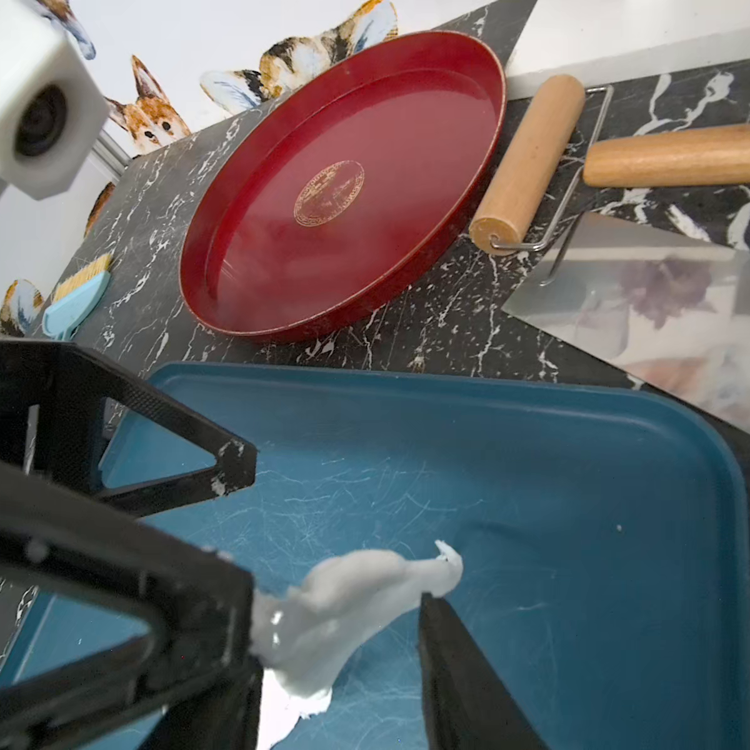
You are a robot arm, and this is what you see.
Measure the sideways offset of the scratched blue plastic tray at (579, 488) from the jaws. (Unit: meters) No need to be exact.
Right by 0.10 m
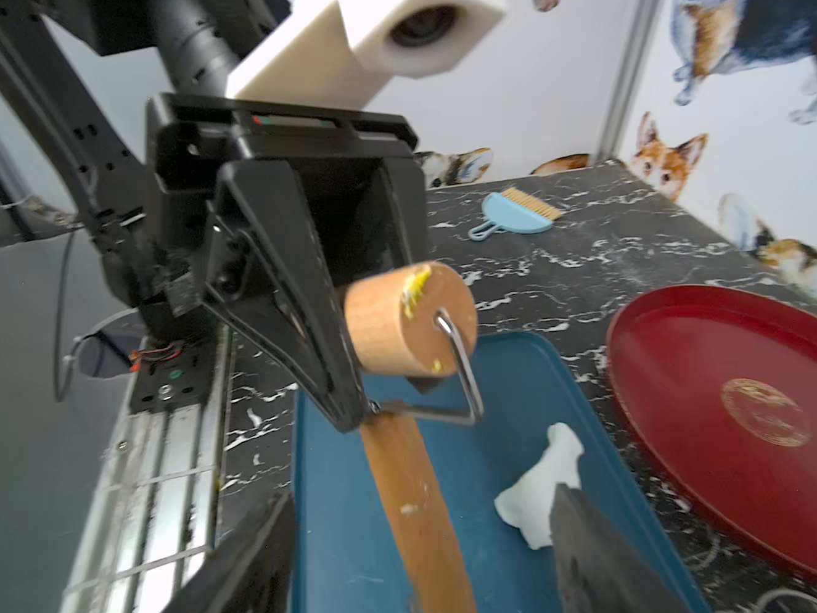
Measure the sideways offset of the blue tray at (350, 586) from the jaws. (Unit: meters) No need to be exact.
Left by 0.05 m
